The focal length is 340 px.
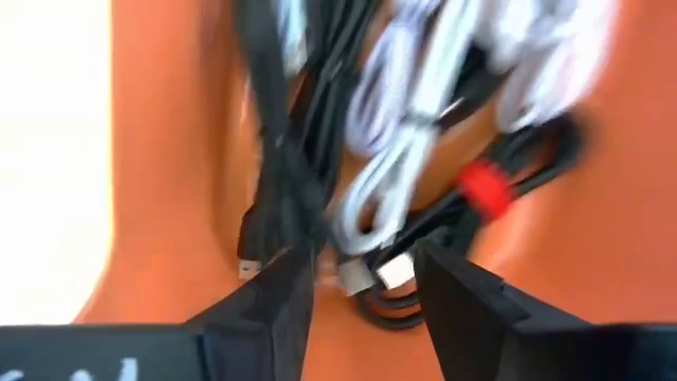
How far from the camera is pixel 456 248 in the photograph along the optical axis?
0.148 metres

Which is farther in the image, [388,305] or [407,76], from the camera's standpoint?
[388,305]

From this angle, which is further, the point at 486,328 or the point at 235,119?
the point at 235,119

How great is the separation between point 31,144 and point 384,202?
16.1cm

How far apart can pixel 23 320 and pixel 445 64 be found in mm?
247

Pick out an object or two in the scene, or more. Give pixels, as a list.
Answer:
- red band (489,185)

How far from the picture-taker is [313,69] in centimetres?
12.7

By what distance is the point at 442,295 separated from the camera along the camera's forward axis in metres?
0.085

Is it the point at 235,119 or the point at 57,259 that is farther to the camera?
the point at 57,259

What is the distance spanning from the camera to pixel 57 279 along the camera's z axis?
0.179 m

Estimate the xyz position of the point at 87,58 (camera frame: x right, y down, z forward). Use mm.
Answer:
(-104, -56, 144)

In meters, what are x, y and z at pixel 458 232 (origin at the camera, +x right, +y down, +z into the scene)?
(0.053, 0.017, 0.147)

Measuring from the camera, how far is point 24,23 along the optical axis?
139 mm

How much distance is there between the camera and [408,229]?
0.485 feet

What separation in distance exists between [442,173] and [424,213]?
0.064ft

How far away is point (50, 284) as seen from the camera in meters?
0.180

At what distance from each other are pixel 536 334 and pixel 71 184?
0.193 meters

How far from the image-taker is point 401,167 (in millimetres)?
135
